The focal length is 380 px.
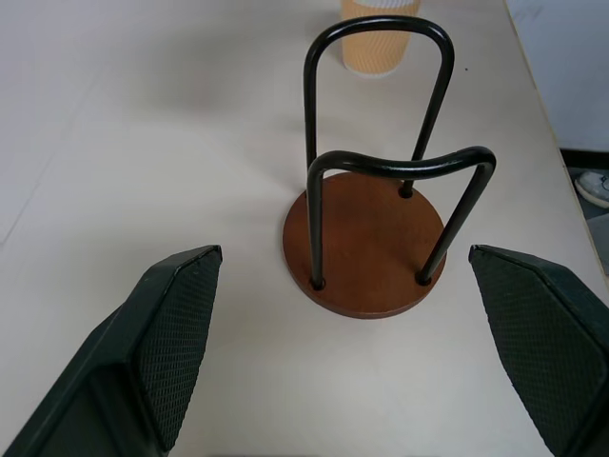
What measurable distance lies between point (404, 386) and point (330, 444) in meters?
0.050

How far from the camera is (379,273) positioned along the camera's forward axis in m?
0.231

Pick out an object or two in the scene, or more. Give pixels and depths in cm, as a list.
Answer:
- holder (365, 239): 24.4 cm

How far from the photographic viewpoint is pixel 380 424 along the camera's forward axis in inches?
7.75

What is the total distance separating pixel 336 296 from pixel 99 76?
1.005 ft

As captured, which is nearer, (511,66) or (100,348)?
(100,348)

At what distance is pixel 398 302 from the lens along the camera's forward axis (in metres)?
0.220

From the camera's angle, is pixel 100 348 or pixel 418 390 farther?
pixel 418 390

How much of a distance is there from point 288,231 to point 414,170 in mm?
137

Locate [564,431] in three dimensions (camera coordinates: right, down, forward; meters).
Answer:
(0.046, 0.036, 0.066)

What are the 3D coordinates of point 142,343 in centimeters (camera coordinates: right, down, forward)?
(-2.7, 1.9, 6.1)

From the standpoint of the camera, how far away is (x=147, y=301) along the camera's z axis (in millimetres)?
69

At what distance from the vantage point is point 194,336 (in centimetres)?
8.3

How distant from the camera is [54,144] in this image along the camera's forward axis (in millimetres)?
307

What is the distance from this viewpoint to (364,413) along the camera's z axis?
200mm

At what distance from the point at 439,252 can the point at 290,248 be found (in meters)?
0.094

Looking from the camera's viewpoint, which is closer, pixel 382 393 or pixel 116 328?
pixel 116 328

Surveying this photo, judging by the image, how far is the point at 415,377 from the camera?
0.208 metres
